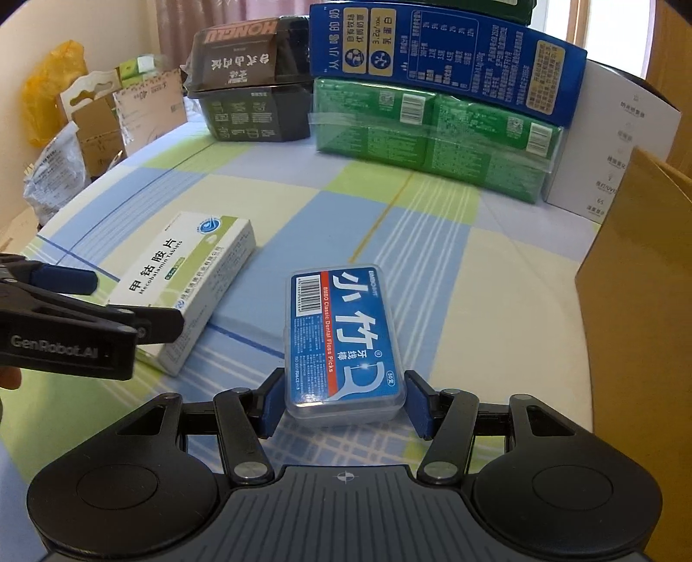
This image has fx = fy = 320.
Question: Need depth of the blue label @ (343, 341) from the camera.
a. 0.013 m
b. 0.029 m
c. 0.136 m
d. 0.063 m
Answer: c

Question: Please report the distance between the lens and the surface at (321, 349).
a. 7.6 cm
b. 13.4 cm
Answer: b

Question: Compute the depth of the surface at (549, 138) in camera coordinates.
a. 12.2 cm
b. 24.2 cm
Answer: b

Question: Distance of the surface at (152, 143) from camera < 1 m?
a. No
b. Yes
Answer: b

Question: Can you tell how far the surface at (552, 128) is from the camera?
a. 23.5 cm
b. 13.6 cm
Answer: a

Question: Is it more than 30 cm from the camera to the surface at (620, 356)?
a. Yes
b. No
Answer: b

